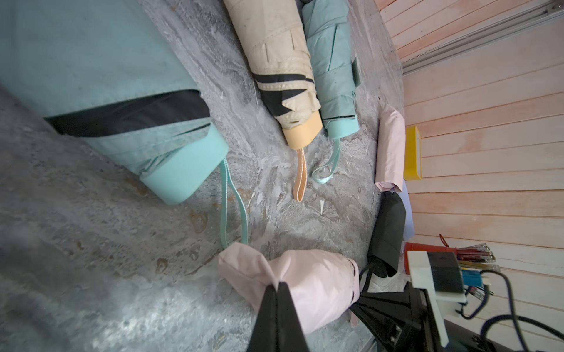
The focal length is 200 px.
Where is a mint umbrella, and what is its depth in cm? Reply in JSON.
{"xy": [91, 66], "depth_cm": 7.9}
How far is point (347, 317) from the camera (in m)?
0.29
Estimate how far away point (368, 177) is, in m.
0.39
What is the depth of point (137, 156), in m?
0.10
